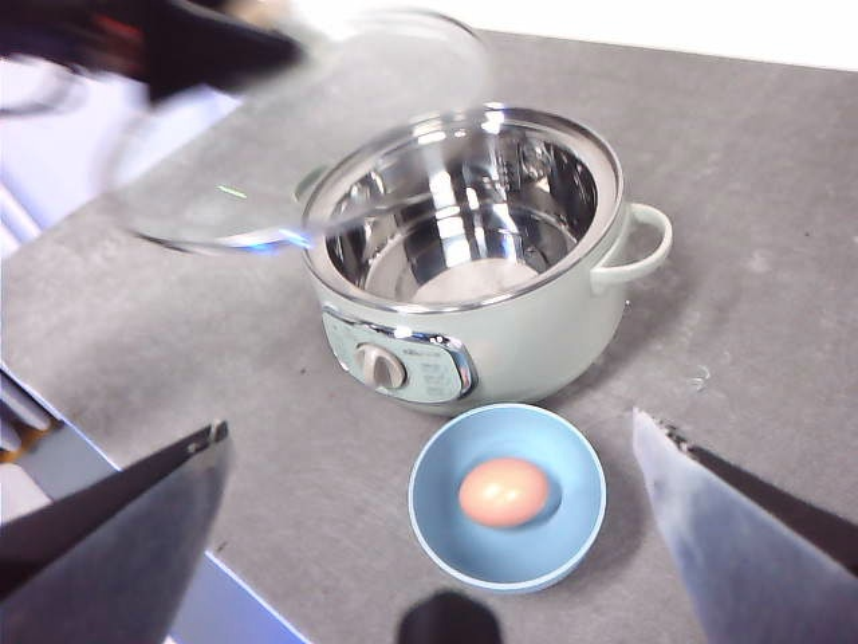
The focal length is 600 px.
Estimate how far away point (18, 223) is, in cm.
135.0
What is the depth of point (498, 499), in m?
0.38
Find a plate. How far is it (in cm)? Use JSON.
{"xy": [429, 515], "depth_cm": 38.7}
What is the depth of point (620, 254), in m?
0.40
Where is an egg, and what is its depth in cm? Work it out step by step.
Pixel: (506, 493)
Edge pixels: (459, 492), (548, 492)
Size in pixels = 548 - 459 = 89 px
Physical size ~ 5.8 cm
Distance = focal length * physical size / size in pixels = 600 * 5.8 / 89 = 39.1 cm
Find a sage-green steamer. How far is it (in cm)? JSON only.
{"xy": [536, 349], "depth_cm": 39.8}
